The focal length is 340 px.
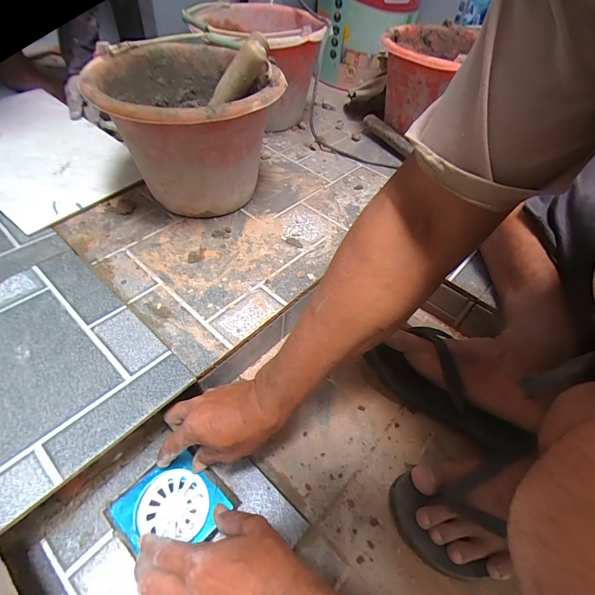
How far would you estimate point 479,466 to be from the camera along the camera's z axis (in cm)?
39.7

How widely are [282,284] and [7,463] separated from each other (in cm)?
36.3

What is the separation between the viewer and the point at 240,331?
45.3 cm

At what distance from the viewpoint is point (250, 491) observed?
409 mm

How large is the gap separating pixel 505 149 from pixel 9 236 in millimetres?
656

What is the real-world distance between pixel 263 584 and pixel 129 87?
687mm

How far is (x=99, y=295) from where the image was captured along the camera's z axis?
47.4 cm

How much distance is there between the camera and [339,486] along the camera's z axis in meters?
0.42

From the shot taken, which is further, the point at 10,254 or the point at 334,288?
the point at 10,254

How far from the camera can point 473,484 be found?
390 mm

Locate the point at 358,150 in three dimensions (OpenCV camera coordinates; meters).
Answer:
(0.144, -0.345, 0.805)

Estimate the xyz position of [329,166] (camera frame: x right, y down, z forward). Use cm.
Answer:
(6.9, -28.5, 74.6)

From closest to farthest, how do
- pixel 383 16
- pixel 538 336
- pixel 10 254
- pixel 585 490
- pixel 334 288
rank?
pixel 585 490
pixel 334 288
pixel 538 336
pixel 10 254
pixel 383 16

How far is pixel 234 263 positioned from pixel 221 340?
140 millimetres

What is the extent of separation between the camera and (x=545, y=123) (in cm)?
20.9

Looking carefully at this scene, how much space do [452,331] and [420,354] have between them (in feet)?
0.56

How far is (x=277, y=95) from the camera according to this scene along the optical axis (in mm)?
493

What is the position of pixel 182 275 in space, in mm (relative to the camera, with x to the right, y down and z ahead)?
(-171, -33, 510)

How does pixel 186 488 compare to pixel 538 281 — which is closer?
pixel 186 488

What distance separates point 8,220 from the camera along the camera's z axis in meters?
0.55

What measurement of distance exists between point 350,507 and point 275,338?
0.788 feet

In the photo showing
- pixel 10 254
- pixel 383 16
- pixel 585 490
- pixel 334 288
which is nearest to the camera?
pixel 585 490
